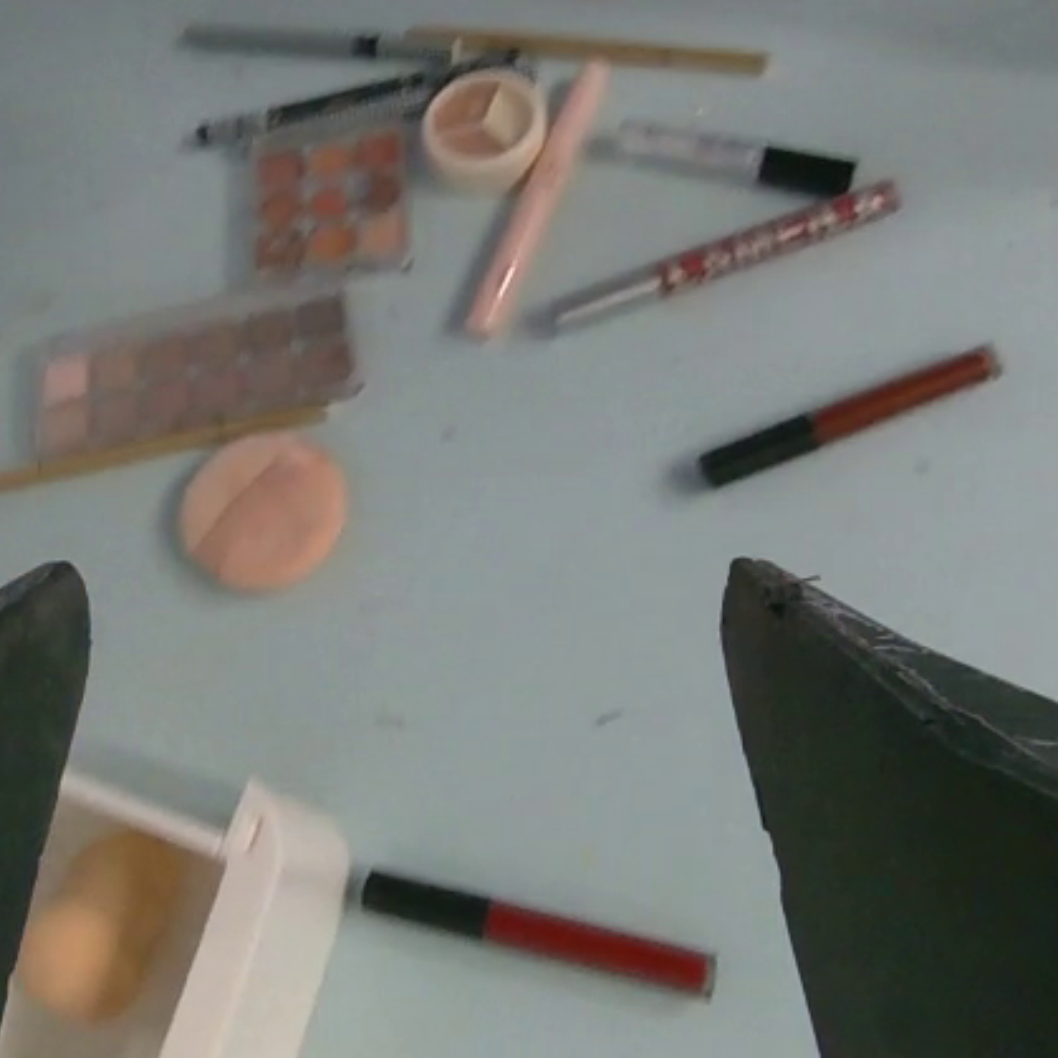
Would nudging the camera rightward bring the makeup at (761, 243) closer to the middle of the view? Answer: yes
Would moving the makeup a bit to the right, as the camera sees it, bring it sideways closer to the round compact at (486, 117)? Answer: no
